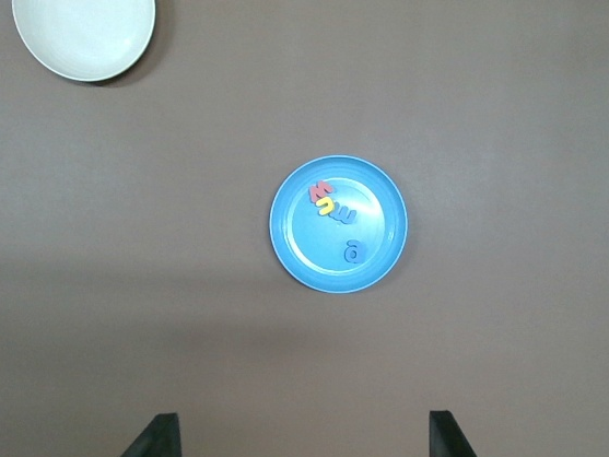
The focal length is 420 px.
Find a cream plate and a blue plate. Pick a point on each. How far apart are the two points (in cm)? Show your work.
Cream plate: at (83, 34), depth ≈ 60.1 cm
Blue plate: at (377, 206), depth ≈ 62.4 cm
Gap across the image ≈ 48.9 cm
Depth gap = 62.4 - 60.1 = 2.3 cm
Total distance = √(gap across the image² + depth gap²) = √(48.9² + 2.3²) = 49.0 cm
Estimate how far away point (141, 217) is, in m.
0.635
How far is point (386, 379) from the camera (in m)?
0.654
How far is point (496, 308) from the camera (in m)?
0.639
